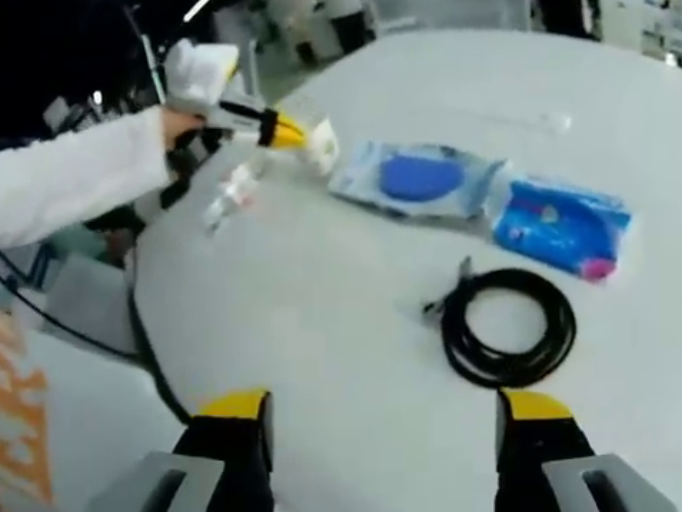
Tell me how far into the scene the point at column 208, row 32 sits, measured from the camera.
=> Maybe 3607 millimeters.
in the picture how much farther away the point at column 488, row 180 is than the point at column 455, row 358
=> Something like 66 millimeters.
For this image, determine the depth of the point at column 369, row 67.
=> The depth is 706 millimeters.
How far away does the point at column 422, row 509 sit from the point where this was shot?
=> About 157 millimeters from the camera.
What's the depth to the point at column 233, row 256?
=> About 412 millimeters from the camera.
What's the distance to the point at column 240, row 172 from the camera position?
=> 456 millimeters, roughly.
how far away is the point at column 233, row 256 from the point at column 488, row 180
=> Close to 339 millimeters.
